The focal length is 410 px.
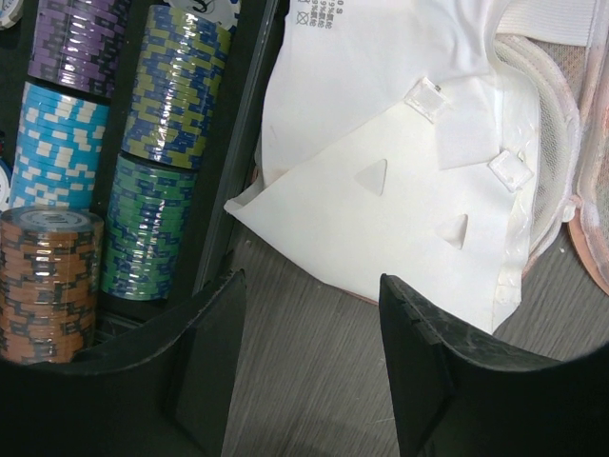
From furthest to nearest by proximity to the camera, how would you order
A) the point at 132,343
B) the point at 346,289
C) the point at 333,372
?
the point at 333,372 → the point at 346,289 → the point at 132,343

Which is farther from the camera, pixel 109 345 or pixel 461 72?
pixel 461 72

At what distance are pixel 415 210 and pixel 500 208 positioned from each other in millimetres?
42

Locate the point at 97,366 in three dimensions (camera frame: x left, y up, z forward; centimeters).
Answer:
(3.1, -2.1, 6.2)

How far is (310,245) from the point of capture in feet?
0.72

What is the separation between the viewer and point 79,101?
0.634 feet

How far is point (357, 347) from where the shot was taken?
0.861ft

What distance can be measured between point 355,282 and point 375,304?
3.7cm

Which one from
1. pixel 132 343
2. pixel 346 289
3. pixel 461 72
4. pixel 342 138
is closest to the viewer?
pixel 132 343

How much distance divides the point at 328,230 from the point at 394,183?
0.139 feet

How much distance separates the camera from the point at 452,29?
0.18m

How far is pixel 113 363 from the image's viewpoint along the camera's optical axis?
0.07 m

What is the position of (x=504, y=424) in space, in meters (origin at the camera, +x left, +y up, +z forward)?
(-0.027, -0.026, 0.054)

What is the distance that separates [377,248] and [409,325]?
0.13 meters

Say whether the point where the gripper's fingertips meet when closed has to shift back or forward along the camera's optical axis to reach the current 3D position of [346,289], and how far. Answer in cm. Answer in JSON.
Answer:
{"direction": "forward", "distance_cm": 7.8}

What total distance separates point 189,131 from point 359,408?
20.1 cm

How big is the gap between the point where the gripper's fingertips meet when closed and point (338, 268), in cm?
7.5

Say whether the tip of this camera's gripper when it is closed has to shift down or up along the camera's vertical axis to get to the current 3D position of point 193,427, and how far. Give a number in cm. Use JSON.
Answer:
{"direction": "down", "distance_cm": 2.4}

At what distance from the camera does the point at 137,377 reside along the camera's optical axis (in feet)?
0.20

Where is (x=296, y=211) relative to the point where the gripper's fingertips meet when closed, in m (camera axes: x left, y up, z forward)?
(0.006, 0.027, 0.064)

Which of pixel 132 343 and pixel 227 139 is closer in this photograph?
pixel 132 343

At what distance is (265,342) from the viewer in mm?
270

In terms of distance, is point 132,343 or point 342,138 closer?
point 132,343

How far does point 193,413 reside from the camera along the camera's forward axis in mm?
87

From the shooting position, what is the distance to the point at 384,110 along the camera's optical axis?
0.20 metres

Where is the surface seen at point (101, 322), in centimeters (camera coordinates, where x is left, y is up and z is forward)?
(11.0, -5.1, 22.5)

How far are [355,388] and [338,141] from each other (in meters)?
0.16
